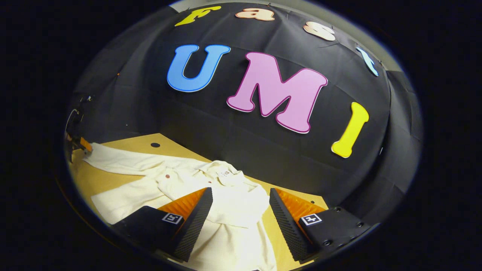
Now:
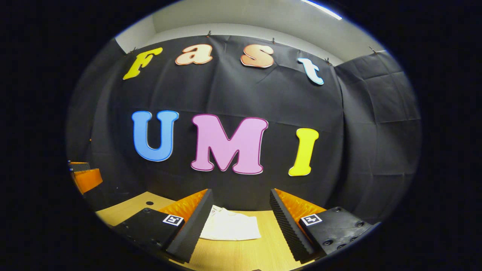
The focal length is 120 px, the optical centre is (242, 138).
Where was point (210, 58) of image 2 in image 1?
[272, 18]
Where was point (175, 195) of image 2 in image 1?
[189, 140]
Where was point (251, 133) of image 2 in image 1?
[308, 84]
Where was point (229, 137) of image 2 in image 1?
[283, 80]
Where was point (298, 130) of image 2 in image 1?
[353, 103]
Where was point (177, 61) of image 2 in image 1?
[237, 15]
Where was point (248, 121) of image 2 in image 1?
[308, 71]
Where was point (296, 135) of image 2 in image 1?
[350, 107]
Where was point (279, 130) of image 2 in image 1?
[335, 96]
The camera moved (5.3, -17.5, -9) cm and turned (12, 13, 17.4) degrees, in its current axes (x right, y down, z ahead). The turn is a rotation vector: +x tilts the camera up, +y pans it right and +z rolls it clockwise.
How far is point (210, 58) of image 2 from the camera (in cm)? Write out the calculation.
Match in image 1: (272, 18)
Lens distortion: too large to triangulate
Depth ≈ 54.4 cm
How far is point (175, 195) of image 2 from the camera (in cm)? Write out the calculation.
Match in image 1: (189, 140)
Lens distortion: too large to triangulate
Depth ≈ 57.9 cm
